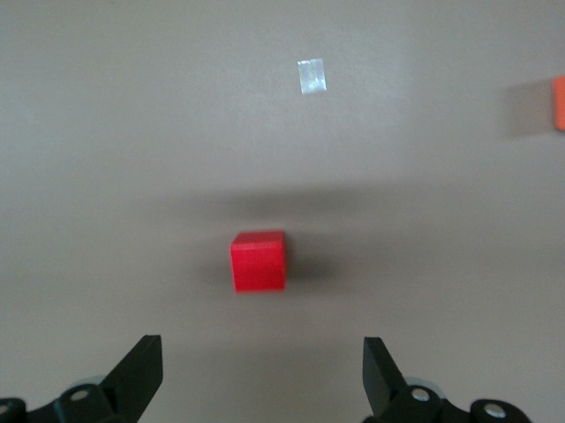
- If the hand keeps moving straight where it points, how far until the fingertips are level with the red block at 258,251 in cm? Tell me briefly.
- 15.8 centimeters along the approach axis.
- Determine whether the gripper is lined up with the red block at 258,251 to a tolerance of 4 centimeters.
- Yes.
